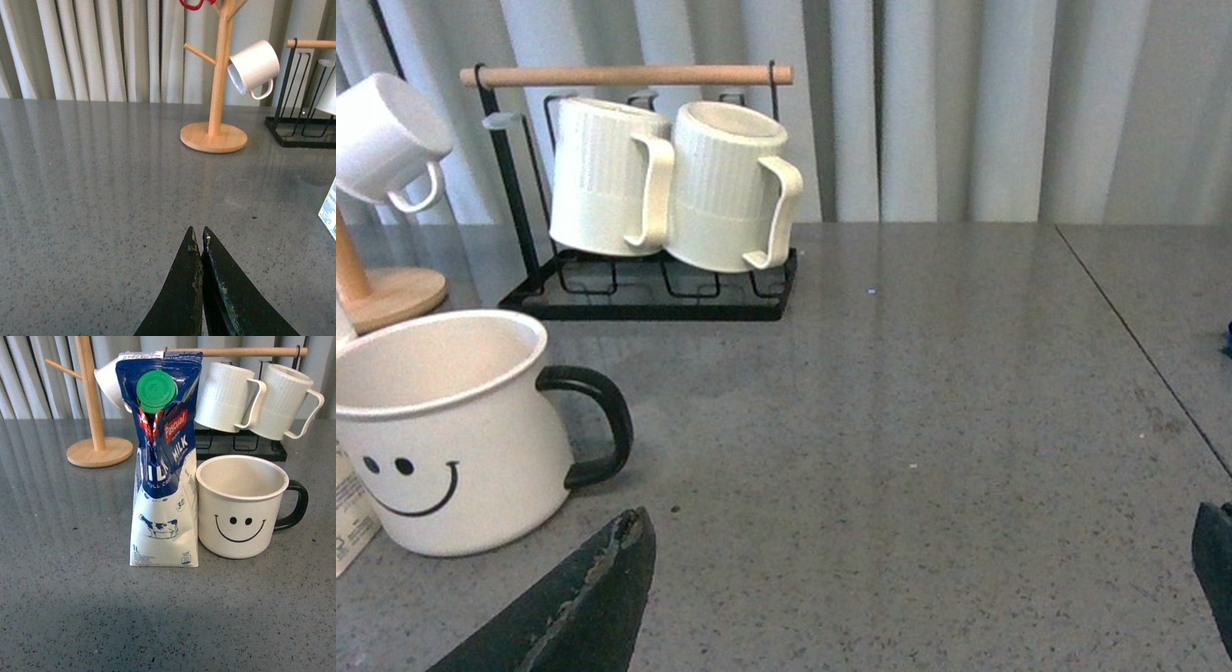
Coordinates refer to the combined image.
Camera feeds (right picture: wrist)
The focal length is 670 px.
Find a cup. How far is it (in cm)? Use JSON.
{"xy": [454, 431], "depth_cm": 27.1}
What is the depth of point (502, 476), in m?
0.295
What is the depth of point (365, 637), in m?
0.271
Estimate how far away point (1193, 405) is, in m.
0.413
